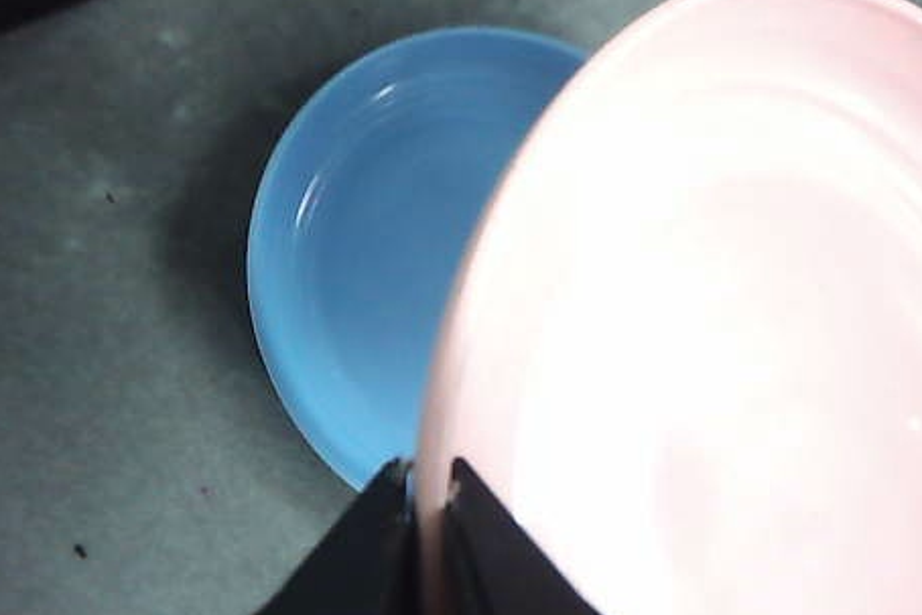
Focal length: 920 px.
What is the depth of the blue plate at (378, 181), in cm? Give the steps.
Real size ≈ 16.1 cm
Edge pixels: (292, 417), (463, 28)
Size in pixels = sqrt((463 - 292)^2 + (417 - 28)^2) = 425 px
Distance = focal length * real size / size in pixels = 920 * 16.1 / 425 = 34.9 cm
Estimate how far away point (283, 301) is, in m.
0.33
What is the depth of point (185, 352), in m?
0.33
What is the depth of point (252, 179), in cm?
35.5
